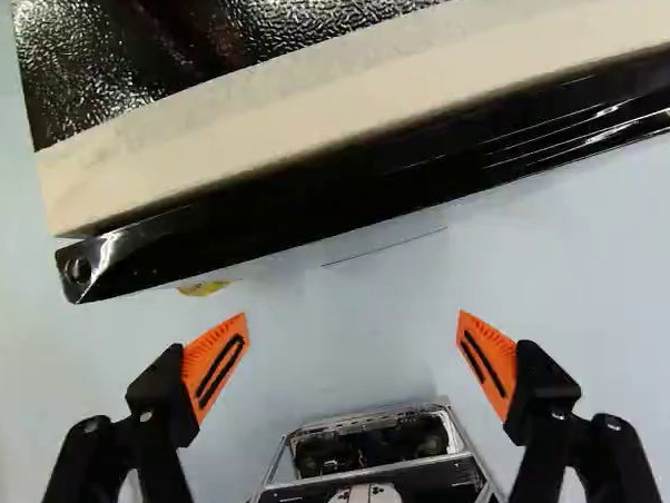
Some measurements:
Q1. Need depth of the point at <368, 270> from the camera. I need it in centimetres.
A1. 94.3 centimetres

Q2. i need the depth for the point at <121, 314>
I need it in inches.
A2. 41.2 inches

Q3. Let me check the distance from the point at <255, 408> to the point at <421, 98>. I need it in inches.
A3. 43.5 inches

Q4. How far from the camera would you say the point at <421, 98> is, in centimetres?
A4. 13.5 centimetres

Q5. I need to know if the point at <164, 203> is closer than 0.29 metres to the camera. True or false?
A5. true

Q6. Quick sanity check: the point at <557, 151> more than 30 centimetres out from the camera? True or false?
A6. false

